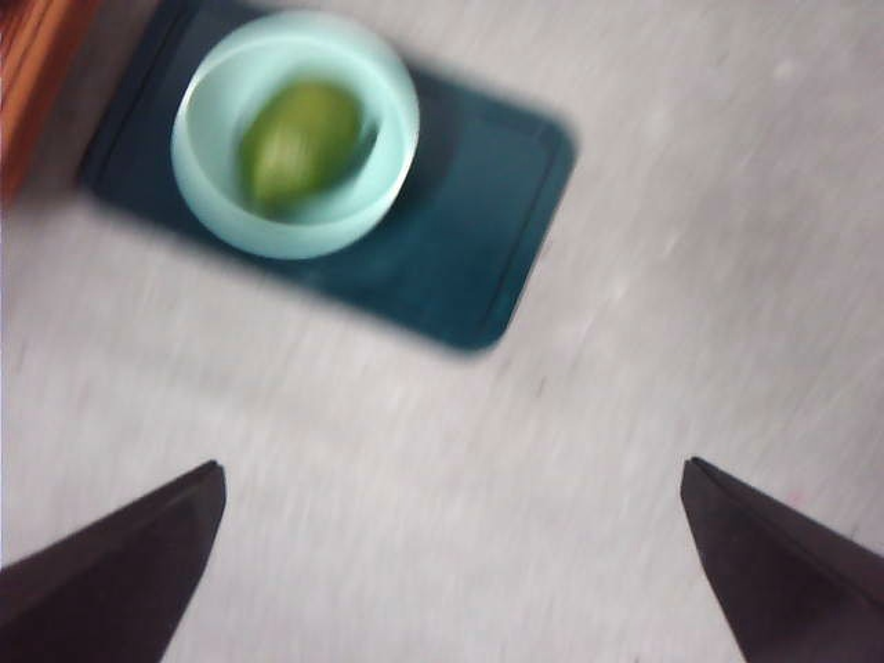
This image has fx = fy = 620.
Input: Tell me whether the avocado sits left of the fingers.
a. No
b. Yes
Output: b
Input: The bowl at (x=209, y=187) within 0.2 m of the fingers' ends?
a. Yes
b. No
Output: b
Input: Approach-axis distance from fingertips to the avocado, please.
a. 0.16 m
b. 0.24 m
Output: b
Input: Up or down in my own frame, to aim at the avocado?
a. down
b. up
Output: b
